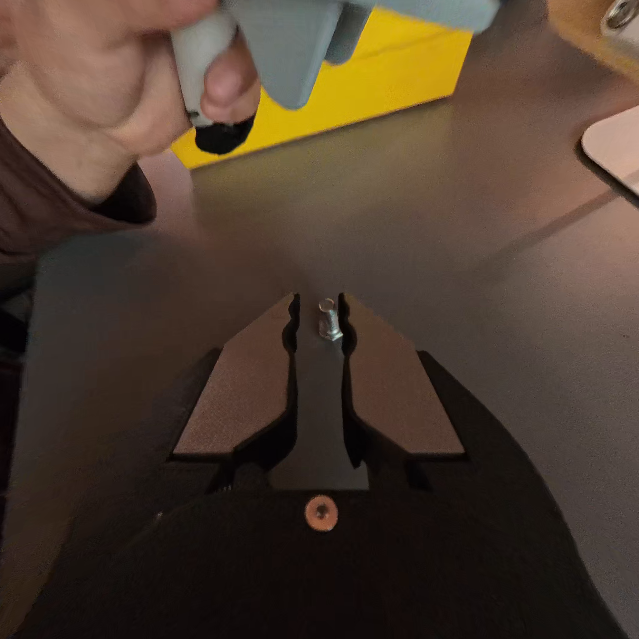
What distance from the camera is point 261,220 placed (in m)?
0.236

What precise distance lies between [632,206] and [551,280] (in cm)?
8.5

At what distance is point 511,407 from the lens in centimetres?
15.2

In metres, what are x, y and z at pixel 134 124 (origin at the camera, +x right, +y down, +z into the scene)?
(-0.088, -0.094, 0.135)

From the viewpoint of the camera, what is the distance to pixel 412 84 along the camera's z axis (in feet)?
0.802

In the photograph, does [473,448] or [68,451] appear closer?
[473,448]

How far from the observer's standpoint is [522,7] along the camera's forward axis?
0.306 meters

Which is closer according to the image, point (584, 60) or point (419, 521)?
point (419, 521)

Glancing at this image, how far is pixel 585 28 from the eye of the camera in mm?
152

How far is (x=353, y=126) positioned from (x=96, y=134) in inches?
8.37

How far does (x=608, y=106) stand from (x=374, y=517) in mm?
359

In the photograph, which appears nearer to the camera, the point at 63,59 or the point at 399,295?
the point at 63,59

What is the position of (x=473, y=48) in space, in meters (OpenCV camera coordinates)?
(0.160, -0.280, 0.289)

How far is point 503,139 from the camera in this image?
23.2cm

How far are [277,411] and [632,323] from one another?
0.696ft

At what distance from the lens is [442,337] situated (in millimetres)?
173

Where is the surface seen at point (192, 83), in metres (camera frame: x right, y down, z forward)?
(-0.056, -0.105, 0.125)

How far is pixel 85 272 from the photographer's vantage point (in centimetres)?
24.1

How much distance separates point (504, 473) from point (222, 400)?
69mm

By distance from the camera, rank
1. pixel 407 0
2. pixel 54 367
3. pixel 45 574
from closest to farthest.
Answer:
pixel 407 0 → pixel 45 574 → pixel 54 367

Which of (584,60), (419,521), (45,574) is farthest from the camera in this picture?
(584,60)

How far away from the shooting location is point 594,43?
14.9cm

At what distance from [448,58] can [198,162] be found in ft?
0.765
